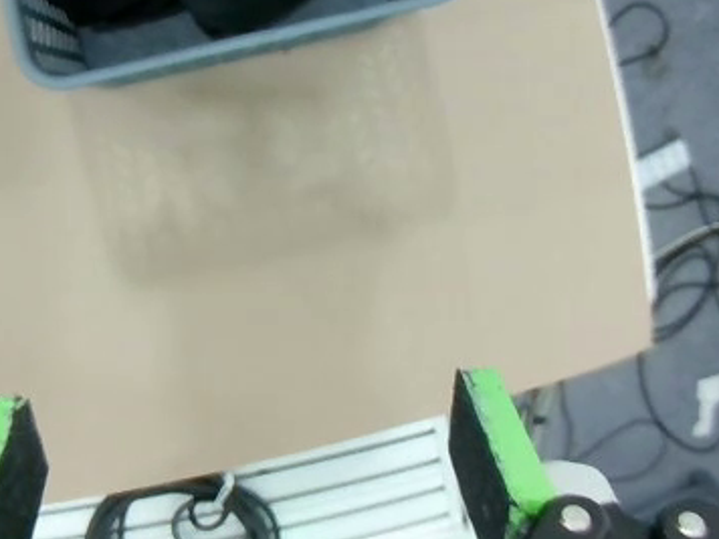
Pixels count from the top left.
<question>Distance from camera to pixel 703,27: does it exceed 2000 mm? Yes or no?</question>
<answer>no</answer>
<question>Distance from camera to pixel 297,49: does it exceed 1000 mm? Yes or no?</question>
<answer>no</answer>
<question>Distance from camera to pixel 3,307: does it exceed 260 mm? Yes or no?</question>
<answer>yes</answer>
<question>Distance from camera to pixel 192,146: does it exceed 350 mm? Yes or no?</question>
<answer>yes</answer>
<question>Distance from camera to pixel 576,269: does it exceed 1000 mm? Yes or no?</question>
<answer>no</answer>
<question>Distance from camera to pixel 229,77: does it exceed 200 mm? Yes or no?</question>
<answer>yes</answer>
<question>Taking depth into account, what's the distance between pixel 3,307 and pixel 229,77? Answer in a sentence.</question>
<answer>That's roughly 210 mm.</answer>
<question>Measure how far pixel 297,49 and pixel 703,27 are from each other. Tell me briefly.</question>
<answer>Close to 1325 mm.</answer>
